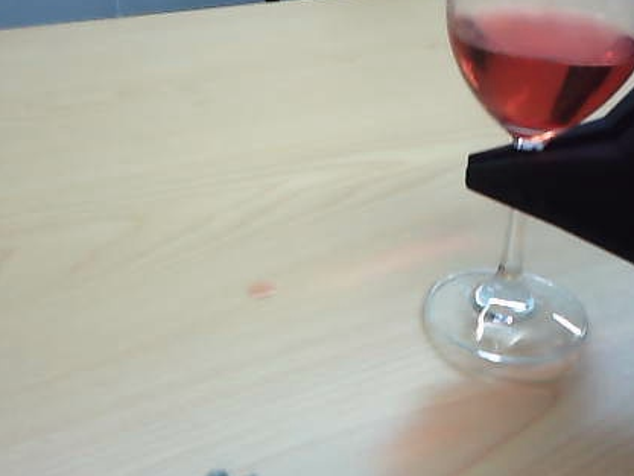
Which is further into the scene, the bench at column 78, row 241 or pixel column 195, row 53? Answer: Pixel column 195, row 53, by depth.
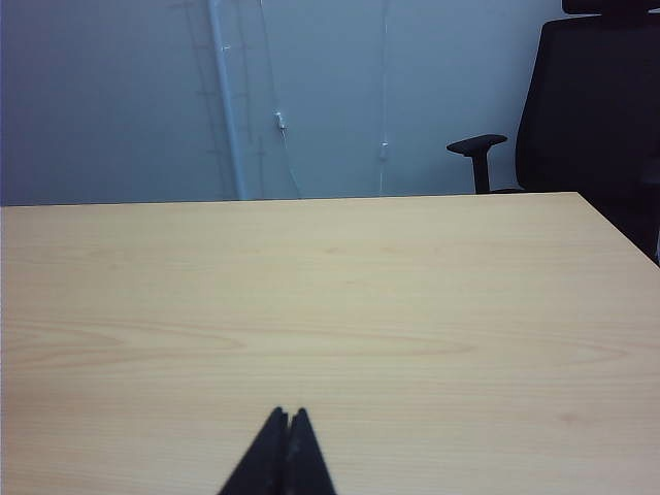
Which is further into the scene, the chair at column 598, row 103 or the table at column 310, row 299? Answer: The chair, by depth.
